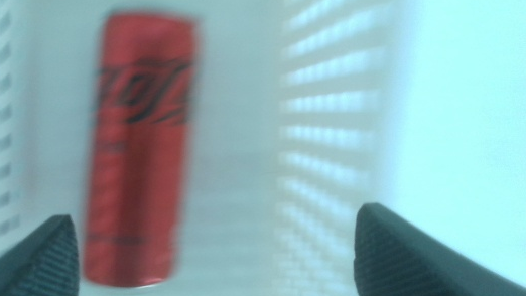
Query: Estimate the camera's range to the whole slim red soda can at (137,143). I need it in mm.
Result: About 213 mm
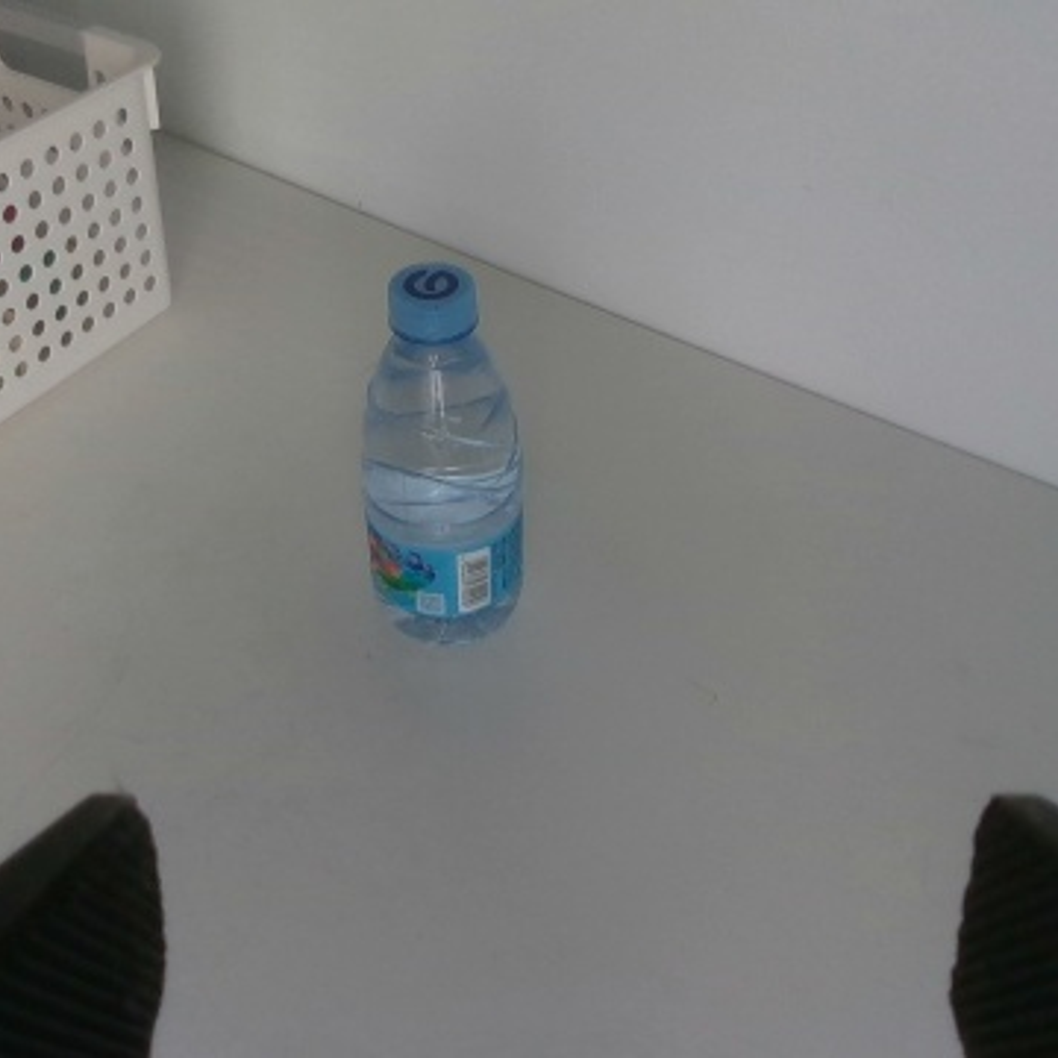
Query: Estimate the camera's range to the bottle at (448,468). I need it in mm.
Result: About 481 mm
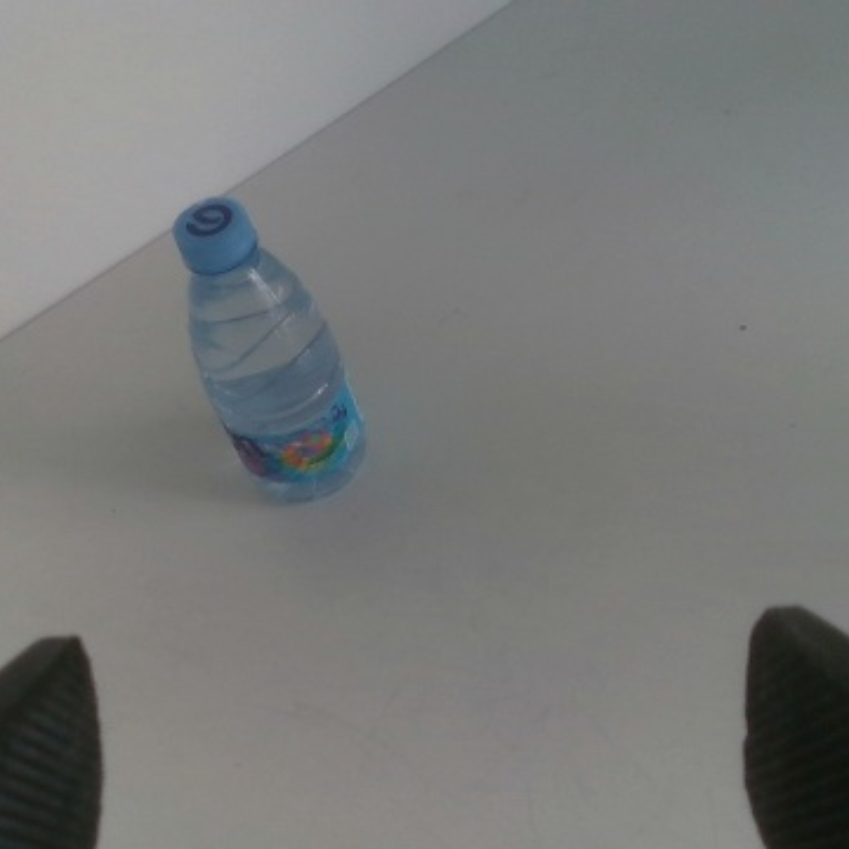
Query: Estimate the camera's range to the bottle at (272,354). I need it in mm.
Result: About 466 mm
